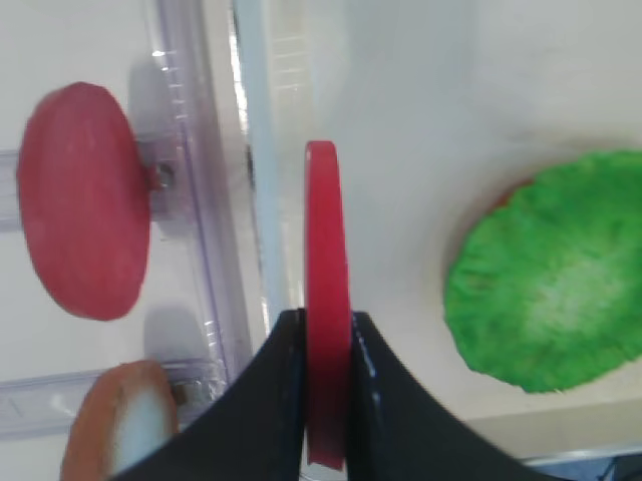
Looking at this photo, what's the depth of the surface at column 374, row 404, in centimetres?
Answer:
About 7.7 centimetres
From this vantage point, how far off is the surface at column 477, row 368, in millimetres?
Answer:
About 237 millimetres
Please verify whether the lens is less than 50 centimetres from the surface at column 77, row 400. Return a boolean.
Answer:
True
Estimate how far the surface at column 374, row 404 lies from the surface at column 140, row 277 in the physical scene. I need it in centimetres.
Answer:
About 10.9 centimetres
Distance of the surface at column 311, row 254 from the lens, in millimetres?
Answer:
About 98 millimetres
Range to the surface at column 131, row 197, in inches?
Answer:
About 6.3 inches
